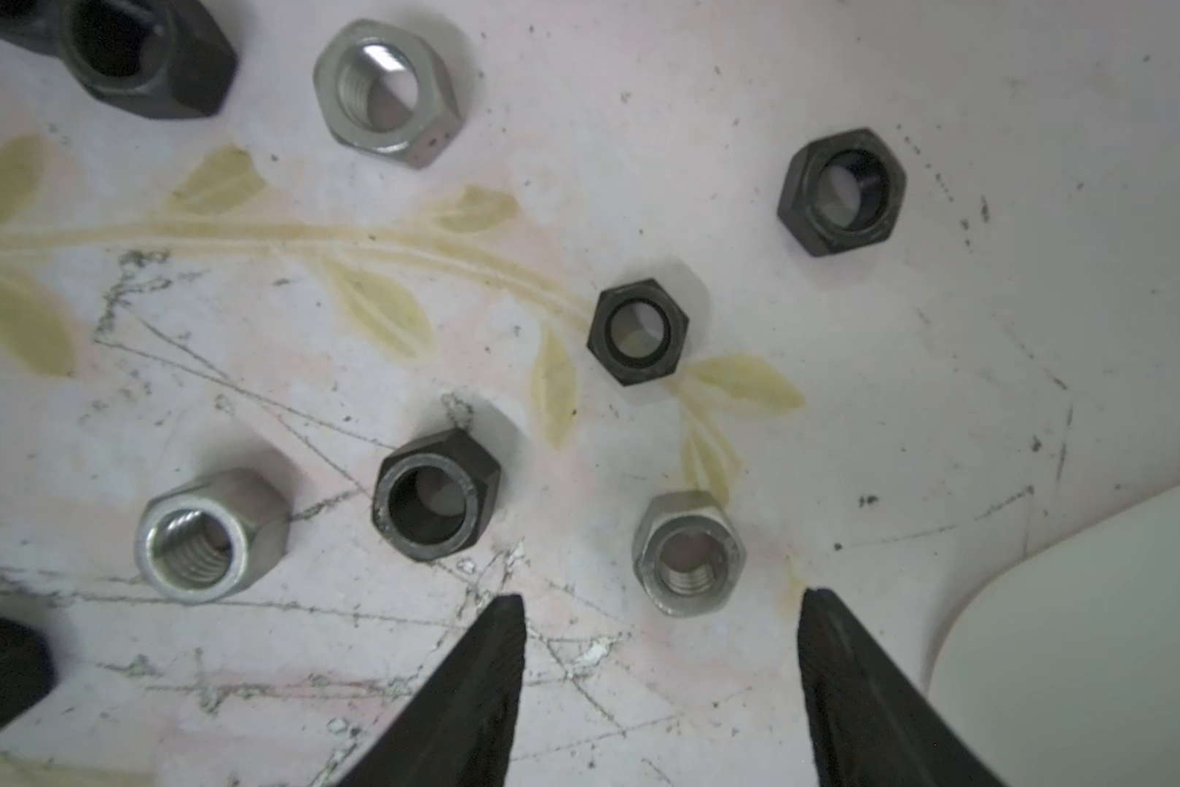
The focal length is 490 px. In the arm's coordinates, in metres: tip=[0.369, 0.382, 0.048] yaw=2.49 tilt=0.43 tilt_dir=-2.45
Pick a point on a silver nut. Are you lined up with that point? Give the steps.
Silver nut: pixel (688, 552)
Going straight down, the gripper lands at: (652, 576)
Offset right in the image ≈ 0.009 m
Offset up in the image ≈ 0.001 m
Image right, in the arm's axes = (cos(yaw), sin(yaw)) = (cos(2.49), sin(2.49)) = (-0.795, 0.606)
Image up, in the arm's axes = (-sin(yaw), cos(yaw)) = (-0.606, -0.795)
Move = offset right × image right + offset up × image up = 0.009 × (-0.795, 0.606) + 0.001 × (-0.606, -0.795) = (-0.008, 0.005) m
Target = tip + move = (0.369, 0.382) + (-0.008, 0.005) = (0.361, 0.387) m
Length of the move = √((-0.008)² + 0.005²) = 0.009 m
Lined up (within 0.02 m)? 0.009 < 0.02, so yes
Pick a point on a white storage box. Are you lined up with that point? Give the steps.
White storage box: pixel (1177, 594)
Going straight down, the gripper lands at: (652, 576)
Offset right in the image ≈ 0.142 m
Offset up in the image ≈ -0.013 m
Image right, in the arm's axes = (cos(yaw), sin(yaw)) = (cos(2.49), sin(2.49)) = (-0.795, 0.606)
Image up, in the arm's axes = (-sin(yaw), cos(yaw)) = (-0.606, -0.795)
Move = offset right × image right + offset up × image up = 0.142 × (-0.795, 0.606) + (-0.013) × (-0.606, -0.795) = (-0.105, 0.096) m
Target = tip + move = (0.369, 0.382) + (-0.105, 0.096) = (0.264, 0.478) m
Length of the move = √((-0.105)² + 0.096²) = 0.142 m
Lined up (within 0.02 m)? 0.142 ≥ 0.02, so no
